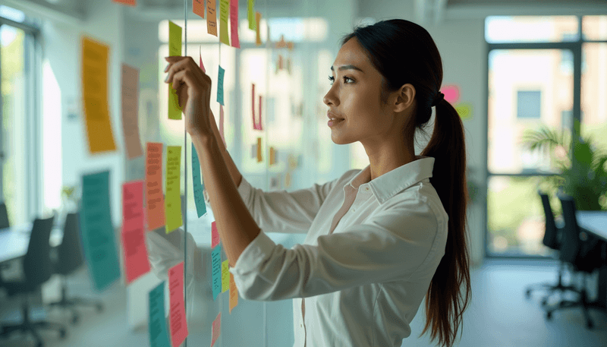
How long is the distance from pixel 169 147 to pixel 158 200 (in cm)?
10

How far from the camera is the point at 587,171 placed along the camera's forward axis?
5.42 metres

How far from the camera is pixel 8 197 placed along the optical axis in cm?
45

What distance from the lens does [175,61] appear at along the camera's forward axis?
782 mm

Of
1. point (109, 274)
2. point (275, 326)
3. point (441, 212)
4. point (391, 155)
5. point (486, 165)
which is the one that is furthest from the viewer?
point (486, 165)

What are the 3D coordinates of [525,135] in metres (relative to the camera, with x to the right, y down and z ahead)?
(2.86, -0.49, 6.01)

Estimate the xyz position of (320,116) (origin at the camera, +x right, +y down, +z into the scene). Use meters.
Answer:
(0.16, -0.53, 4.31)

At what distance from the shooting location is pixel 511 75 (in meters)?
6.35

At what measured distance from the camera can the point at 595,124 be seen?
20.6 feet

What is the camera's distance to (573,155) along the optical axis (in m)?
5.64

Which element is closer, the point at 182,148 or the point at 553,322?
the point at 182,148

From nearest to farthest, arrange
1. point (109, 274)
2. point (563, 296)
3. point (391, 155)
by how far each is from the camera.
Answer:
point (109, 274) < point (391, 155) < point (563, 296)

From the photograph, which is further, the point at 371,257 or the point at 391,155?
the point at 391,155

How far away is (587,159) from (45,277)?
20.1 ft

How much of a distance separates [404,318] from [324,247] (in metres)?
0.39

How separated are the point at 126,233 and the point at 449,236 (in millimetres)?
872

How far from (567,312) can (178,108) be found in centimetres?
479

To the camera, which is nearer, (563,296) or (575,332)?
(575,332)

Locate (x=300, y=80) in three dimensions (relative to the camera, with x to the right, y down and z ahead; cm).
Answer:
(-2, -59, 295)

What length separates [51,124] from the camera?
48cm

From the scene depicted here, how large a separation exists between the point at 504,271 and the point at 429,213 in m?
5.56

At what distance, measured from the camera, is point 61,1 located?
1.68ft

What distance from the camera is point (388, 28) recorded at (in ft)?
3.63
